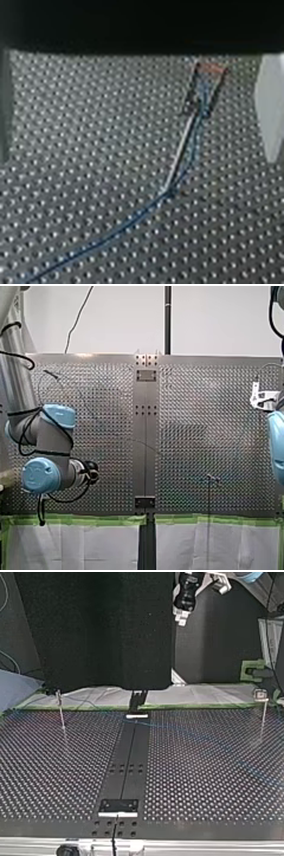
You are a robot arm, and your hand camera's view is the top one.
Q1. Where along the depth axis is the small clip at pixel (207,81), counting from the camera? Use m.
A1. Approximately 1.019 m.

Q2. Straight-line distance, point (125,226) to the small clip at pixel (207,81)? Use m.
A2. Approximately 0.333 m.

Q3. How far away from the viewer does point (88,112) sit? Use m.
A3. Approximately 0.896 m.

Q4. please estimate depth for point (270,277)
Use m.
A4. Approximately 0.755 m.

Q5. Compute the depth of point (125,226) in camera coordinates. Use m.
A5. Approximately 0.753 m.

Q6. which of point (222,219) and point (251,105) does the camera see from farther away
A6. Point (251,105).

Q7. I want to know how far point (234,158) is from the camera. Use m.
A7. Approximately 0.901 m.

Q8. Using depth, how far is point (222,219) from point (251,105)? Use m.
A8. Approximately 0.247 m.

